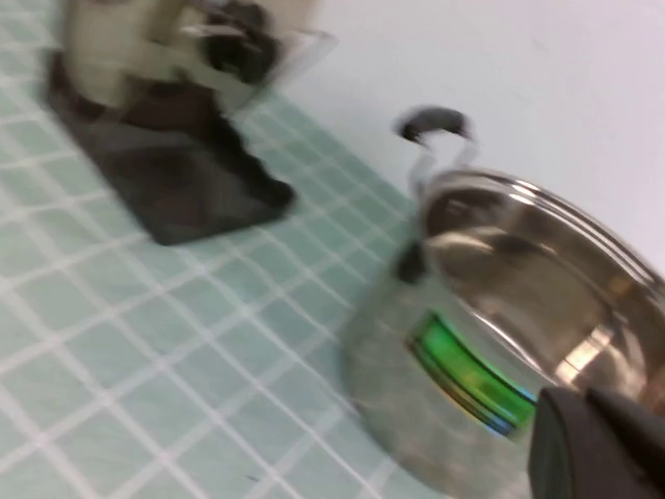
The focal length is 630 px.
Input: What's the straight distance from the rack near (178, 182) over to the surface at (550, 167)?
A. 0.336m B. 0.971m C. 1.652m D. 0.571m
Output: A. 0.336m
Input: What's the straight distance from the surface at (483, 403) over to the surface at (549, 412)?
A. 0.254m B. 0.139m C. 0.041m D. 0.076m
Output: A. 0.254m
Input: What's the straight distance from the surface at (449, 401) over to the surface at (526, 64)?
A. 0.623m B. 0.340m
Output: B. 0.340m
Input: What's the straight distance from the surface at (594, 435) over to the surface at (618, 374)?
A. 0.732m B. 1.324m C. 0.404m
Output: C. 0.404m
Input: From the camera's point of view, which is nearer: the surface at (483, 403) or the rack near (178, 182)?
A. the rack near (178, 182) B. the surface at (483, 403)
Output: B. the surface at (483, 403)
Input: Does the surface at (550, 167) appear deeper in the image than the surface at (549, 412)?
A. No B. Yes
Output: B. Yes
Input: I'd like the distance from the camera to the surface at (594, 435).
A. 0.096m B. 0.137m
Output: A. 0.096m
